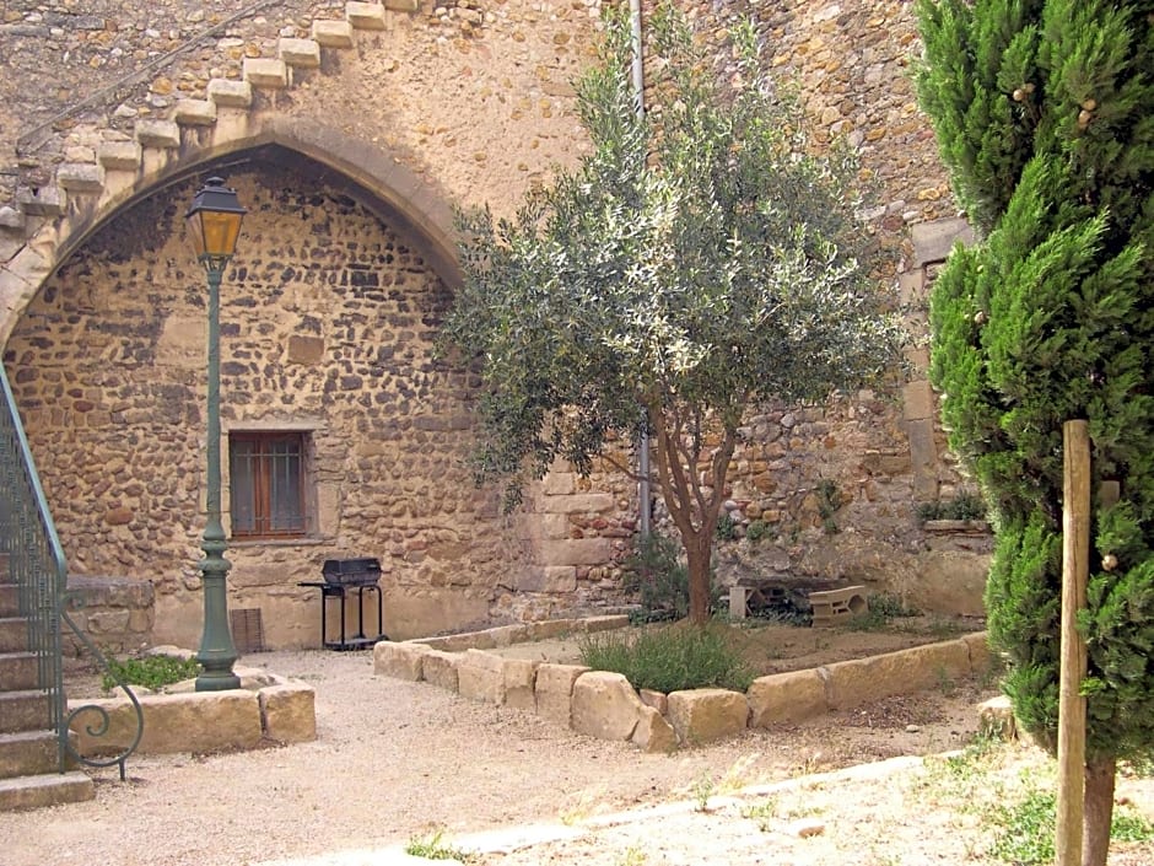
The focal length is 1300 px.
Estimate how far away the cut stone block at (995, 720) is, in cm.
585.9
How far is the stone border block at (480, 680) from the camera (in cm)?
794.9
